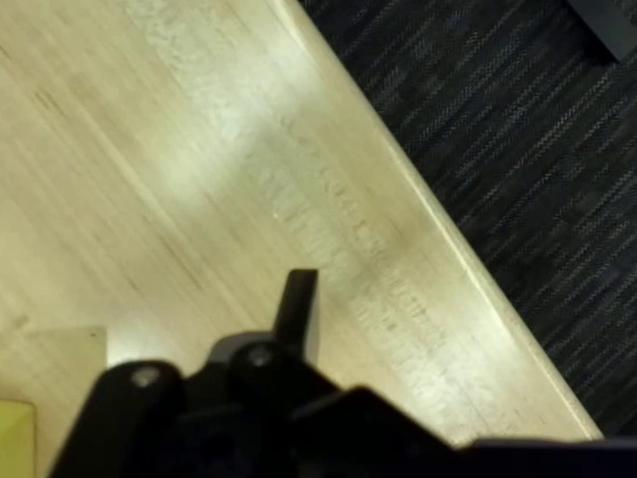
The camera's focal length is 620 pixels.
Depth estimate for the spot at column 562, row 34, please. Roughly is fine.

44 in

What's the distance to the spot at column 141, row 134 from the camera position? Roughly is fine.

9 in

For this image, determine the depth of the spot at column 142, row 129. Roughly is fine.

9 in

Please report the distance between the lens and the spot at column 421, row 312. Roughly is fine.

10 in

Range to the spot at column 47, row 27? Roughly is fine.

9 in

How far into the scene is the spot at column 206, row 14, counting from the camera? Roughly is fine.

9 in

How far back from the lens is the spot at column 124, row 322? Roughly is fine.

10 in

